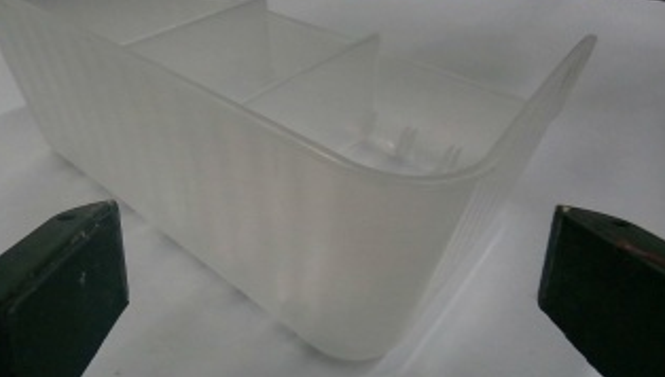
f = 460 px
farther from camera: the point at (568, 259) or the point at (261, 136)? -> Of the point at (568, 259) and the point at (261, 136), the more distant from the viewpoint is the point at (261, 136).
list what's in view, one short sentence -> A translucent plastic bin with dividers on a white surface, plus two dark gripper fingers.
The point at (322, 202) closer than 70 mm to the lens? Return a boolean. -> false
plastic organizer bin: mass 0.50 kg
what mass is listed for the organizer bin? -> 0.50 kg
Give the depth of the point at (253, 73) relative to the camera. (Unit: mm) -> Relative to the camera, the point at (253, 73) sits at a depth of 277 mm.
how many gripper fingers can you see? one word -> Two
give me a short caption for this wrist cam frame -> Translucent divided bin between gripper jaws
